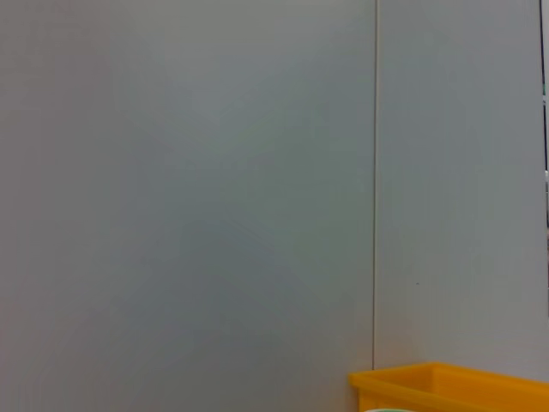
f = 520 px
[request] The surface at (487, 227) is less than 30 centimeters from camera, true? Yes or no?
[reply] no
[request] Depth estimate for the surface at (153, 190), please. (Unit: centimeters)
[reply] 41.1 centimeters
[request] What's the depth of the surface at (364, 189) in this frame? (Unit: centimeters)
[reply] 56.5 centimeters
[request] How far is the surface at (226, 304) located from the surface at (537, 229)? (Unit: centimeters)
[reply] 56.6 centimeters
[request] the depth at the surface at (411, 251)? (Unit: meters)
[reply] 0.611 meters
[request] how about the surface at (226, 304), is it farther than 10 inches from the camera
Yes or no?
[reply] yes
